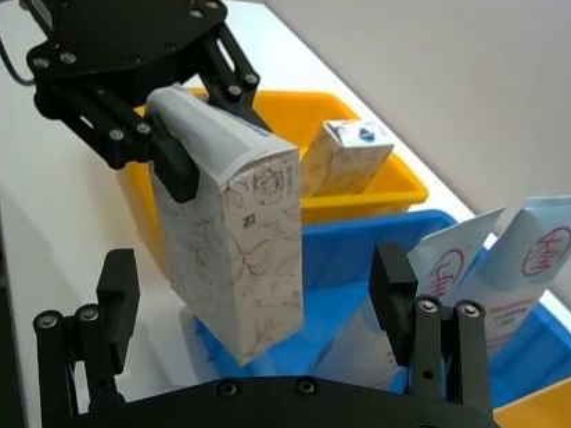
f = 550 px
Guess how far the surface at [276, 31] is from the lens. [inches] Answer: 36.9
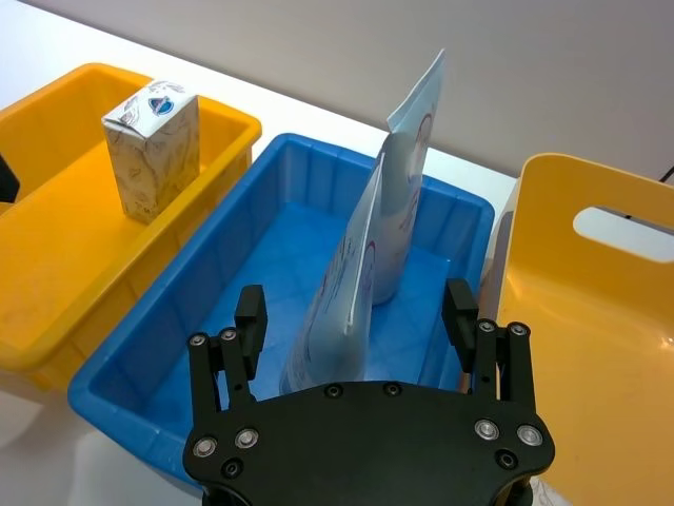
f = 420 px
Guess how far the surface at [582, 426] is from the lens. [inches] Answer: 11.2
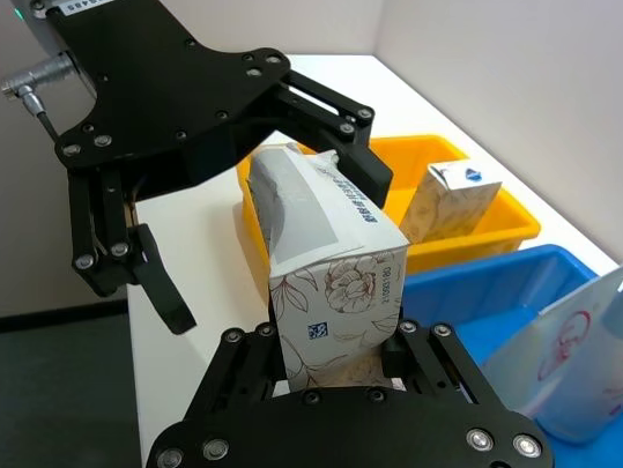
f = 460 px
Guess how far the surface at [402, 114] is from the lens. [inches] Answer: 29.4
